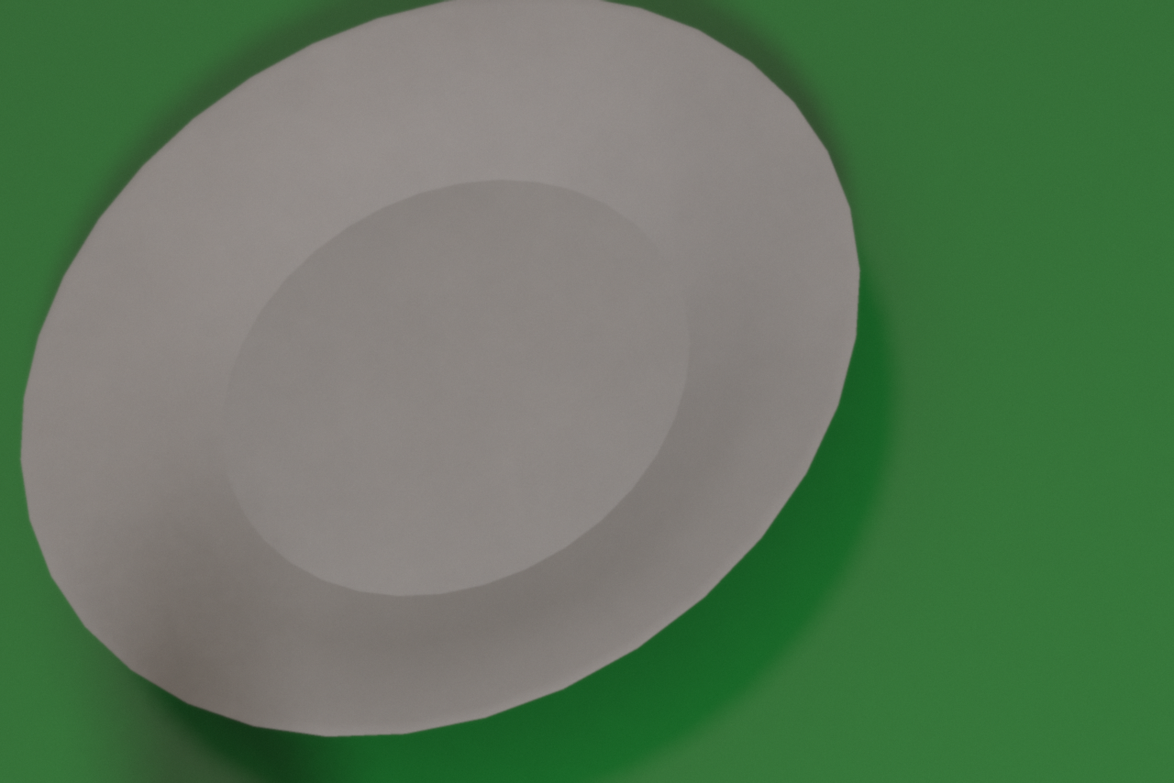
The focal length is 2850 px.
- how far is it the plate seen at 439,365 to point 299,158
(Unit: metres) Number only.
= 0.074
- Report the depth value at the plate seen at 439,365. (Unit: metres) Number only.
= 0.682
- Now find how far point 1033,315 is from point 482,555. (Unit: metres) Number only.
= 0.136
